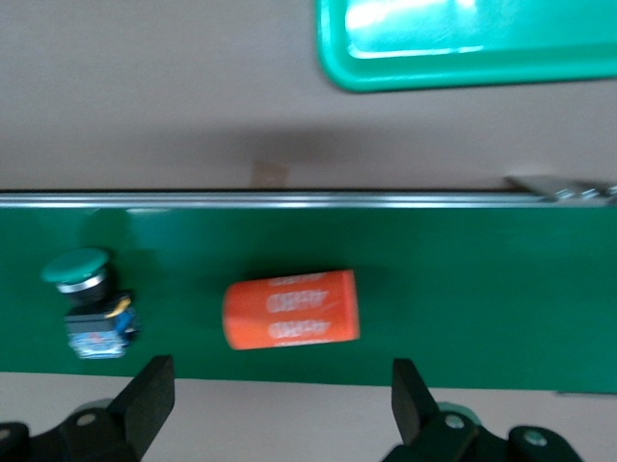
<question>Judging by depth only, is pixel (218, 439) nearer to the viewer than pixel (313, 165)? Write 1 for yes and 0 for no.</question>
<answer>0</answer>
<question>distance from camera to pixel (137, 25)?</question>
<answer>approx. 272 mm</answer>
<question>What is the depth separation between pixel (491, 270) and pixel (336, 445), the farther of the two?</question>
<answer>approx. 164 mm</answer>
